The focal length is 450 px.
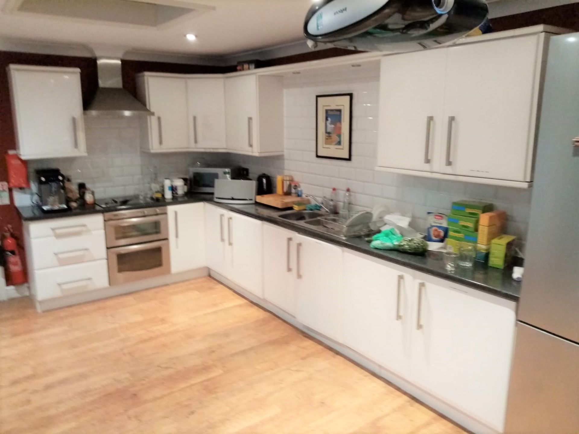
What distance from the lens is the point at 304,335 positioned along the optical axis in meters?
3.53

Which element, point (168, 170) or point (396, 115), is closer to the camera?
point (396, 115)

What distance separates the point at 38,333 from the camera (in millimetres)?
3602

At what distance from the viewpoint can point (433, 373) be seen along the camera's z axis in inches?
101

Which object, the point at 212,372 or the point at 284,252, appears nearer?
the point at 212,372

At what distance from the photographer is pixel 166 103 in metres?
4.57

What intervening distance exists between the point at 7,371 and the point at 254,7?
2918 millimetres

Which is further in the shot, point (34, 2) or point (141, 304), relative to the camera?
point (141, 304)

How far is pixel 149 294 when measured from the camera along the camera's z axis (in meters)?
4.41

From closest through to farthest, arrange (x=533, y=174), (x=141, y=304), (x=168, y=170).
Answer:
(x=533, y=174), (x=141, y=304), (x=168, y=170)

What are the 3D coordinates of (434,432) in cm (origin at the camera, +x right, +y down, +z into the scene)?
(79, 117, 245)

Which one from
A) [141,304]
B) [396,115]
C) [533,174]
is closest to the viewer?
[533,174]

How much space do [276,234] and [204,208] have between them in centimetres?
130

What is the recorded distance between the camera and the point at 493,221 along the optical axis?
8.33 feet

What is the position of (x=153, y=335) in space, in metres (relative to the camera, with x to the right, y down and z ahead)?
(-1.07, 0.94, 3.56)

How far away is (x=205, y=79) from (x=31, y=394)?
3208mm

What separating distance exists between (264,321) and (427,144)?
2.01 meters

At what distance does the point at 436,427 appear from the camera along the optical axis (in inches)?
98.0

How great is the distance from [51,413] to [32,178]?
7.84 ft

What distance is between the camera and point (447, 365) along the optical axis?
2.47 m

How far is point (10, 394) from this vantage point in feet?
9.21

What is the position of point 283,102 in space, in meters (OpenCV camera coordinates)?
(-0.05, -1.11, 4.34)

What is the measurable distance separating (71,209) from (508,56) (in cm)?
366
